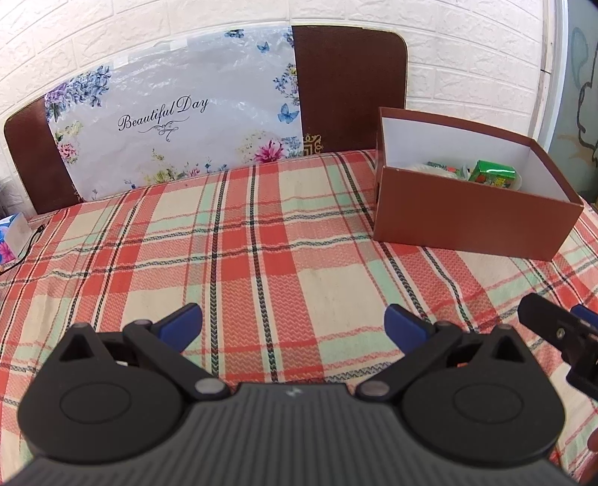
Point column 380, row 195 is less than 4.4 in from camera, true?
nope
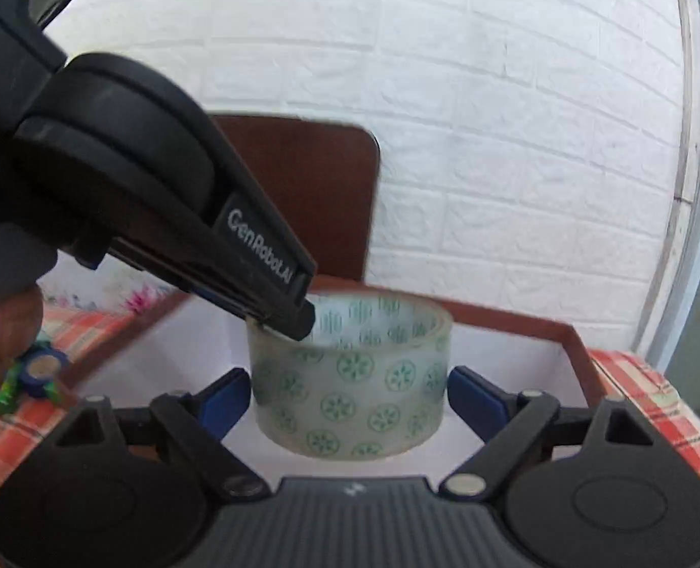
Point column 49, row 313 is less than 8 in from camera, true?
nope
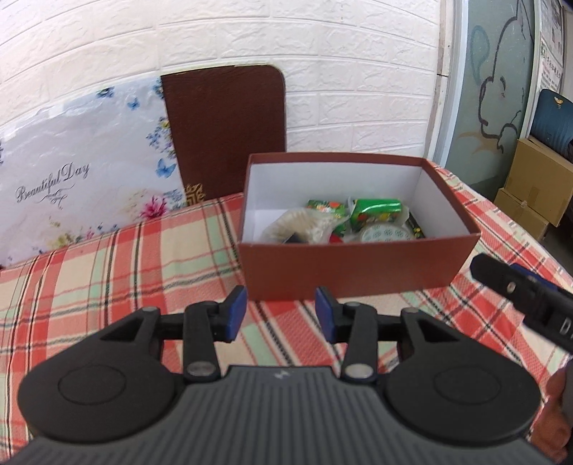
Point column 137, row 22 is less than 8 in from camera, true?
nope
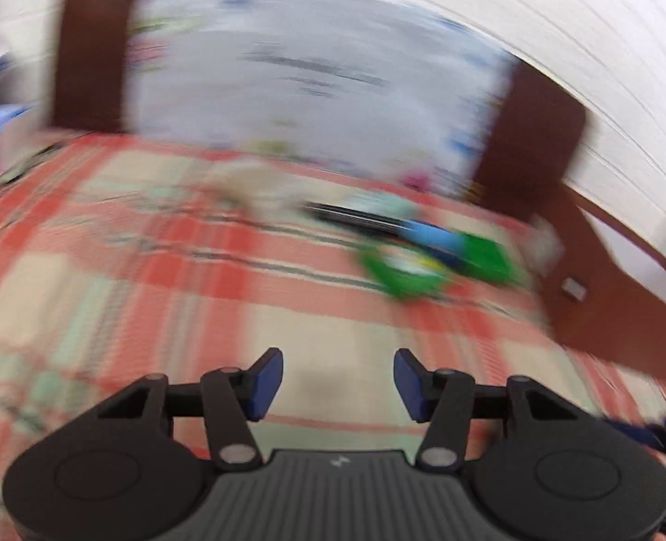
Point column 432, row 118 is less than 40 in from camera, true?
yep
